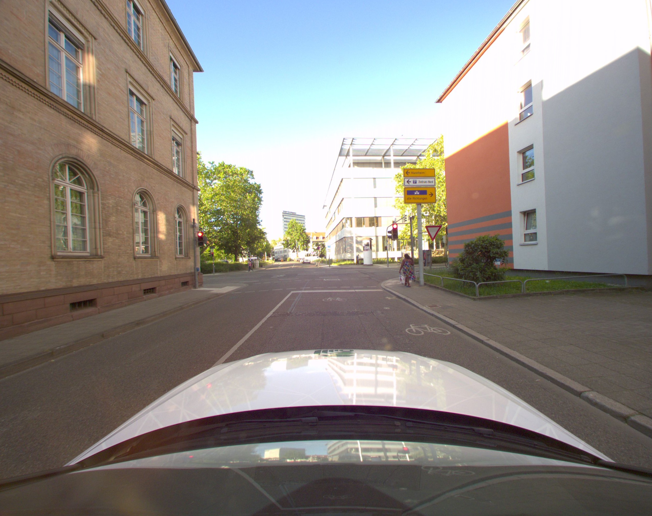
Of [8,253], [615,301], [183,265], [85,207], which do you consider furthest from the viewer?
[183,265]

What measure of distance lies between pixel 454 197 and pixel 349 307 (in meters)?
12.7

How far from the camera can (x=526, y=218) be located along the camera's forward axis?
37.3ft

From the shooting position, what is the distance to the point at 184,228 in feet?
45.0

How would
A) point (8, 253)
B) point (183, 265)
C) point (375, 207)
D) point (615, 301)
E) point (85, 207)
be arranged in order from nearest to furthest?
point (8, 253)
point (615, 301)
point (85, 207)
point (183, 265)
point (375, 207)

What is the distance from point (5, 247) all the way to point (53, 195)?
1747mm

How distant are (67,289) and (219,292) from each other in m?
5.96

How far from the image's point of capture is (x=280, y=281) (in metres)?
17.1

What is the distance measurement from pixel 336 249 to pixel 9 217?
5700 centimetres

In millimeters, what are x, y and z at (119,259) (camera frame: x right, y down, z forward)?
(-7477, 99, 8641)

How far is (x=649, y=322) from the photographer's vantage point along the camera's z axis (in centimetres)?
445

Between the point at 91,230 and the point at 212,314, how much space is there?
4.74 m

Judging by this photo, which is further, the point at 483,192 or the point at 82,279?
the point at 483,192

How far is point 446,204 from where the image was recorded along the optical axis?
56.0 ft

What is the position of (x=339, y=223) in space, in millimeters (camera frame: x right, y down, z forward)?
(1927, -7434, 55274)

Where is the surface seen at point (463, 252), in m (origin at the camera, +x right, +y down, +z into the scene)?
(5.07, -0.15, 9.31)

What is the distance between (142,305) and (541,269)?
16.1m

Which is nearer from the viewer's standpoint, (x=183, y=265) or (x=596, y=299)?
(x=596, y=299)

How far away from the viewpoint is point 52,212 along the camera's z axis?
20.8 feet

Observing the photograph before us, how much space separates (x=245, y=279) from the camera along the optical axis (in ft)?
66.6

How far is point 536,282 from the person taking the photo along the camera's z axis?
823 cm

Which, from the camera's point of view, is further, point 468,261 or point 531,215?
point 531,215

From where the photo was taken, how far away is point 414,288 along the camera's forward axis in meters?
10.7
